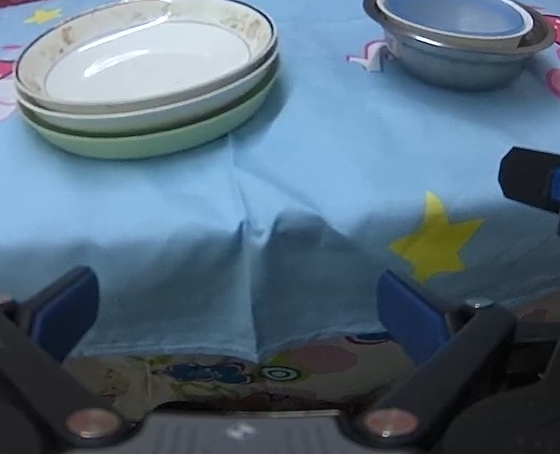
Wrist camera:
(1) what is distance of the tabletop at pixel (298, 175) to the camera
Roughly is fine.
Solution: Around 264mm.
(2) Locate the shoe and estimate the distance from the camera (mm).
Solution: I can't tell, because I don't see any shoe.
